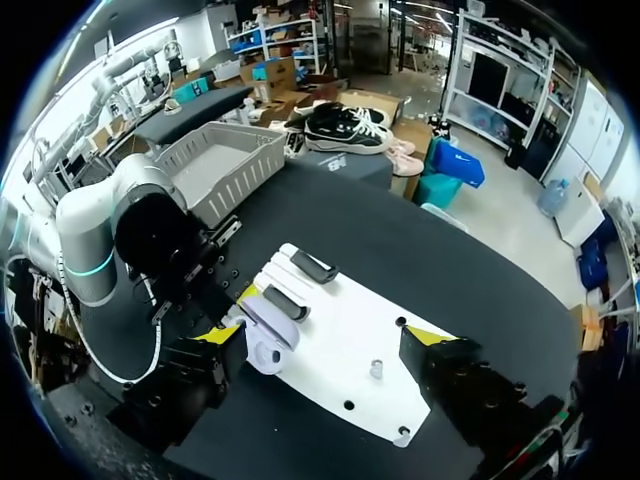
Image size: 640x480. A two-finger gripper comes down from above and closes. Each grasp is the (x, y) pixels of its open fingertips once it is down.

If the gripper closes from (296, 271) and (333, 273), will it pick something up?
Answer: No

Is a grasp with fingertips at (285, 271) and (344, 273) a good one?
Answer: Yes

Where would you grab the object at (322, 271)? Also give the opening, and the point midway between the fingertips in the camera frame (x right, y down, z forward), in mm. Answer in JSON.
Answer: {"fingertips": [[305, 285], [323, 260]], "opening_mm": 43, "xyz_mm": [-13, 29, 283]}

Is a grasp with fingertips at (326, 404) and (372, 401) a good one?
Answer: Yes

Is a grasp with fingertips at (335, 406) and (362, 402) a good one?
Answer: Yes

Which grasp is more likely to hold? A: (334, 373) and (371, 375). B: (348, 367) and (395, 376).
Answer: B

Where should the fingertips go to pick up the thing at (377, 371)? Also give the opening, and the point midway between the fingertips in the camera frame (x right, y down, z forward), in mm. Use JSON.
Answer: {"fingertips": [[358, 368], [387, 371]], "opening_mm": 35, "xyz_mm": [57, 138, 212]}

